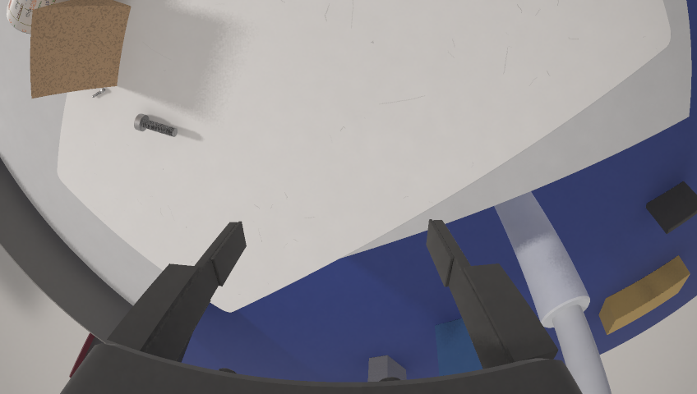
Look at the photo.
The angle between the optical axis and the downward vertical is 38°.
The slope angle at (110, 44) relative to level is 55°.
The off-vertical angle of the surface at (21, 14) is 59°.
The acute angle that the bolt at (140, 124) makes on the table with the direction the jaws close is 20°.
